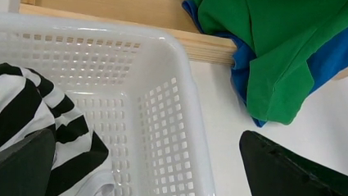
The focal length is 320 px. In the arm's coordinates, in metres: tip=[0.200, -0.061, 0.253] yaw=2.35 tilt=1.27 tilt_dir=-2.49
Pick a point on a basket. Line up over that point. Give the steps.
Basket: pixel (177, 132)
Spot straight below the gripper: (88, 173)
Error right in the image ≈ 0.097 m
Error up in the image ≈ 0.052 m
Image right, in the arm's axes = (cos(yaw), sin(yaw)) = (cos(2.35), sin(2.35)) = (-0.703, 0.711)
Image up, in the arm's axes = (-sin(yaw), cos(yaw)) = (-0.711, -0.703)
Move = error right * image right + error up * image up = 0.097 * (-0.703, 0.711) + 0.052 * (-0.711, -0.703) = (-0.105, 0.032) m
Target = tip + move = (0.200, -0.061) + (-0.105, 0.032) = (0.095, -0.029) m
Length of the move = sqrt((-0.105)^2 + 0.032^2) = 0.110 m
Lined up already (within 0.02 m)? 0.110 >= 0.02, so no
